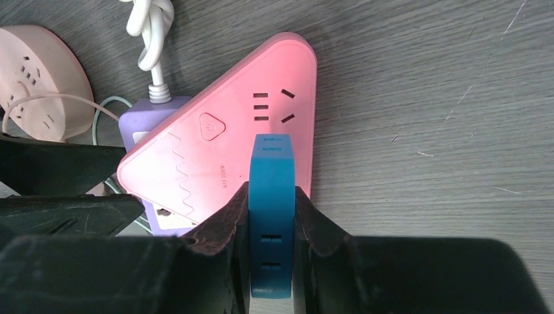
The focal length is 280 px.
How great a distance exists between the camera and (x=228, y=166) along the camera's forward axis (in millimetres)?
164

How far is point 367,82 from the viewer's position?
159 millimetres

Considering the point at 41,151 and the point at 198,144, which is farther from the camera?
the point at 41,151

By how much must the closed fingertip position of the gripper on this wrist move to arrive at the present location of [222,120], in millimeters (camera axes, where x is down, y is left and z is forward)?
(-37, 27, 2)

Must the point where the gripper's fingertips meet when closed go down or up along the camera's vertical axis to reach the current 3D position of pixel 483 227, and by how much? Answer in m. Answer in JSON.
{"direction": "down", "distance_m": 0.026}

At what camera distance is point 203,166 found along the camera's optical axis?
0.540 ft

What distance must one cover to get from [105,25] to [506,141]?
277 mm

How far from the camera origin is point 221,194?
0.569ft

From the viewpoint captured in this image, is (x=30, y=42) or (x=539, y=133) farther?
(x=30, y=42)

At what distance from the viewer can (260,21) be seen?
168 mm

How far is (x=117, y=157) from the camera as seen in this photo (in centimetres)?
23.4

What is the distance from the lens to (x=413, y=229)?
18.8 centimetres

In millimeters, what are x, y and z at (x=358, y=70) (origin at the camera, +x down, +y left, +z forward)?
(-49, -45, 159)

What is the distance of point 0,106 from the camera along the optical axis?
0.270m

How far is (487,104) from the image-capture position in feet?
0.466

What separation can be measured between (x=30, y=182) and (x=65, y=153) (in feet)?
0.102

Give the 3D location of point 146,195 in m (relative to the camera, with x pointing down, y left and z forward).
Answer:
(0.023, 0.081, 0.172)

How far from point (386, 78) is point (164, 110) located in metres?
0.138

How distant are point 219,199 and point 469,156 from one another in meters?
0.147

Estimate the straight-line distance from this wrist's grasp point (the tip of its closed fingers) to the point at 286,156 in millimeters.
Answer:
39

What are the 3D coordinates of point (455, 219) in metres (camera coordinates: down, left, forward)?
(0.038, -0.110, 0.174)

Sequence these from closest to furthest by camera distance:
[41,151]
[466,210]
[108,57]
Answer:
[466,210] < [41,151] < [108,57]

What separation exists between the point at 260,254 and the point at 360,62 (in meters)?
0.114

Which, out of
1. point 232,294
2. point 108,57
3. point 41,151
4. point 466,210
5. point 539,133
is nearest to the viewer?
point 232,294

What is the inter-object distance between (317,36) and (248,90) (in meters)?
0.053

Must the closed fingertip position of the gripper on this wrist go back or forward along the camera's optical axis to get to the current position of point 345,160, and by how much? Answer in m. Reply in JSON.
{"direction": "forward", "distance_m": 0.036}

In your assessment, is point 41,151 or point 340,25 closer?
point 340,25
